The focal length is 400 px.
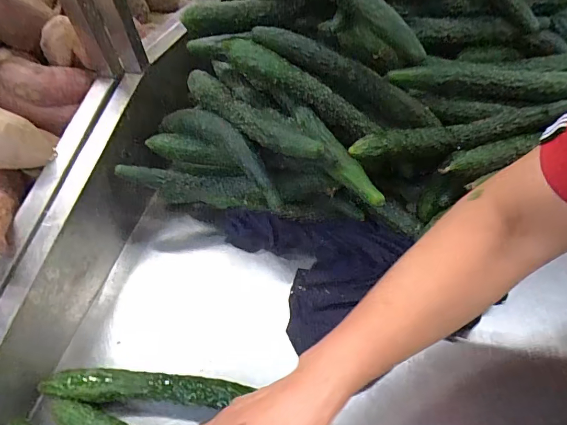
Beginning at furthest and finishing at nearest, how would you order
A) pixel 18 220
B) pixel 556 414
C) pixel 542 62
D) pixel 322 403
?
pixel 542 62, pixel 18 220, pixel 556 414, pixel 322 403

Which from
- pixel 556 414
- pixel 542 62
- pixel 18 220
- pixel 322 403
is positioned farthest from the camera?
pixel 542 62

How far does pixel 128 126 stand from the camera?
567 millimetres

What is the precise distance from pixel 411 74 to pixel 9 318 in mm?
536

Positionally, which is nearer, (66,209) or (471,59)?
(66,209)

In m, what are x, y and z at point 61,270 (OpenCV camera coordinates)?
(-0.255, 0.068, 0.466)

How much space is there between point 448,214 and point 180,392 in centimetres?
30.9

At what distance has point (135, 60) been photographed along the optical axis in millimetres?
573

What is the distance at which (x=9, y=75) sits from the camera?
1.736ft

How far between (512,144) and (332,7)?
0.288 m

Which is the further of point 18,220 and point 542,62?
point 542,62

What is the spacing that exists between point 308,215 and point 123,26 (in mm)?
339

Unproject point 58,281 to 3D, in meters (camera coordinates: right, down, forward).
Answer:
(-0.257, 0.080, 0.463)

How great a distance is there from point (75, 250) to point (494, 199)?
442 millimetres

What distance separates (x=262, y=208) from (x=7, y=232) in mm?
293

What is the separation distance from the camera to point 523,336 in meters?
0.448

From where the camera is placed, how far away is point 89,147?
533 mm

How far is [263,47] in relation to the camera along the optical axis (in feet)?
1.596

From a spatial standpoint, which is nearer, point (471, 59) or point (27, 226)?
point (27, 226)

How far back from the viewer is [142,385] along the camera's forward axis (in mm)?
409

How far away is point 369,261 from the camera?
1.667ft

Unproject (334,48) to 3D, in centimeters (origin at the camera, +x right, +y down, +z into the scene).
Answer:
(6.2, -19.8, 50.6)

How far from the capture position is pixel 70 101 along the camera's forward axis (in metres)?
0.564
